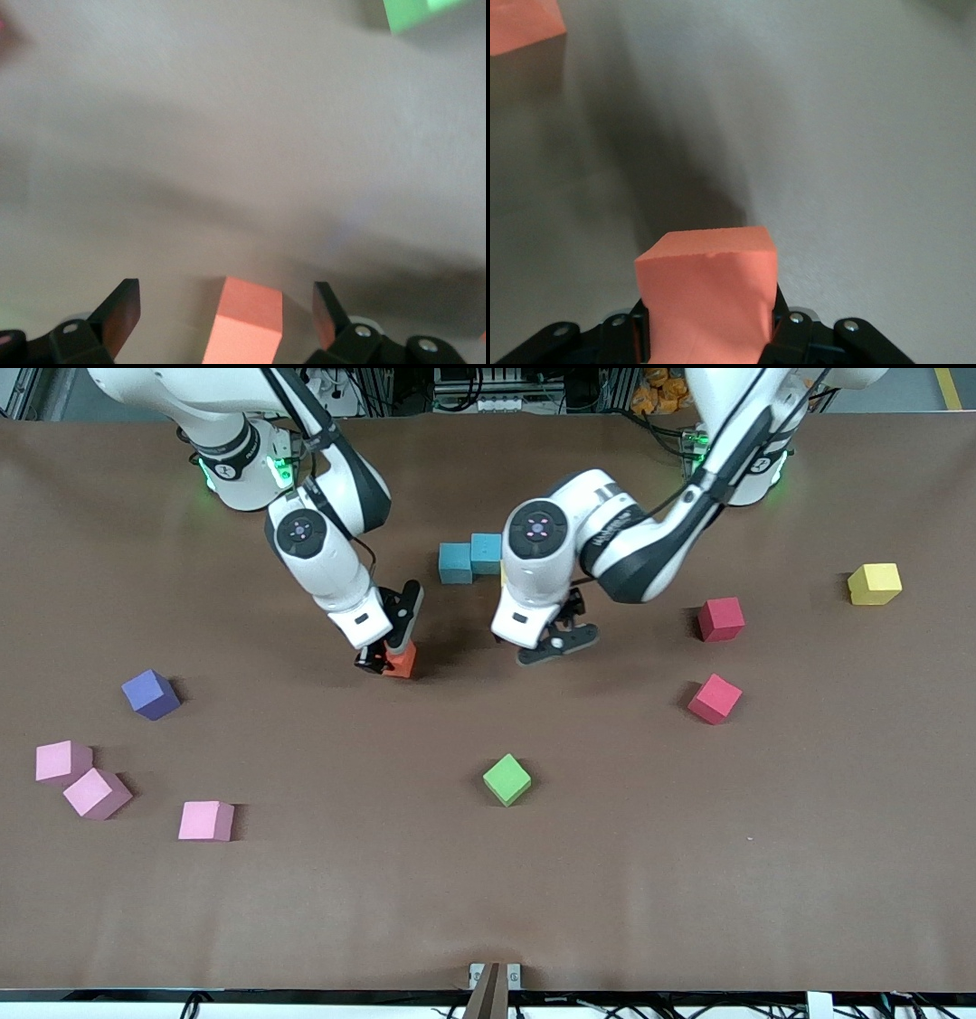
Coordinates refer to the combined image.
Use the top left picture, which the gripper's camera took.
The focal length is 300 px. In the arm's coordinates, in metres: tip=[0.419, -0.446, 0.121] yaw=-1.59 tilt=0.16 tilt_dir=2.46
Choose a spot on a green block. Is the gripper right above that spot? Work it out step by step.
Green block: pixel (418, 11)
Spot straight below the gripper: (247, 220)
Offset right in the picture ~ 0.124 m
Offset up in the picture ~ 0.167 m
Picture right, in the arm's axes = (cos(yaw), sin(yaw)) = (cos(-1.59), sin(-1.59)) = (-0.019, -1.000)
Picture up, in the arm's axes = (-sin(yaw), cos(yaw)) = (1.000, -0.019)
Move = offset right * picture right + offset up * picture up = 0.124 * (-0.019, -1.000) + 0.167 * (1.000, -0.019) = (0.165, -0.127) m
New position = tip + move = (0.419, -0.446) + (0.165, -0.127) = (0.584, -0.573) m
Distance to move = sqrt(0.165**2 + (-0.127)**2) = 0.208 m
Lined up (within 0.02 m)? 0.208 >= 0.02, so no
